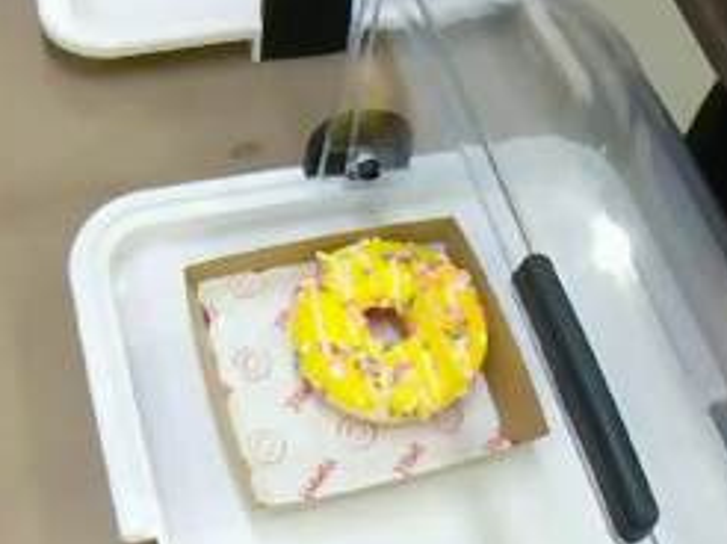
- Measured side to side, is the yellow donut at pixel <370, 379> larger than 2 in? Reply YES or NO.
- YES
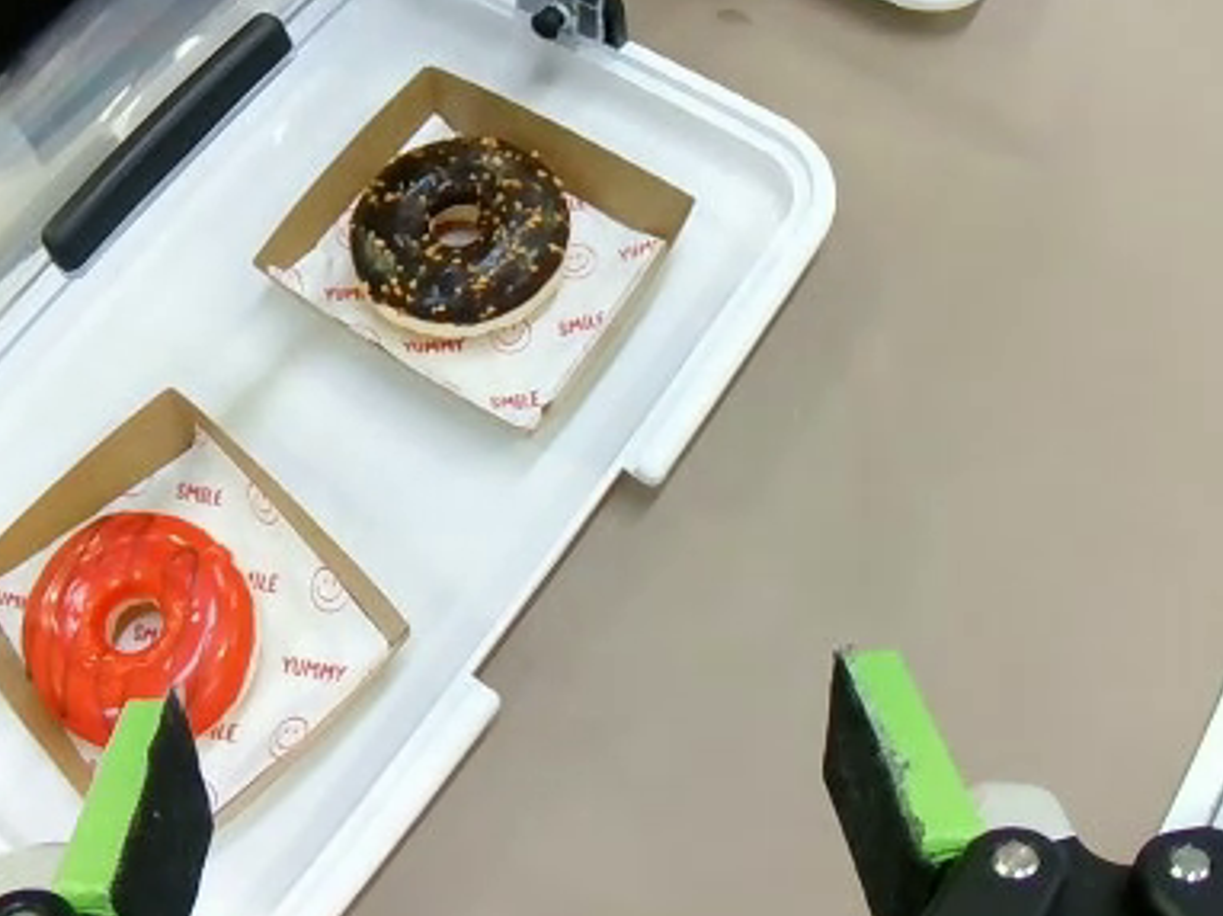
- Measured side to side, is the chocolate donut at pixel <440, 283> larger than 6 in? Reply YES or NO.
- NO
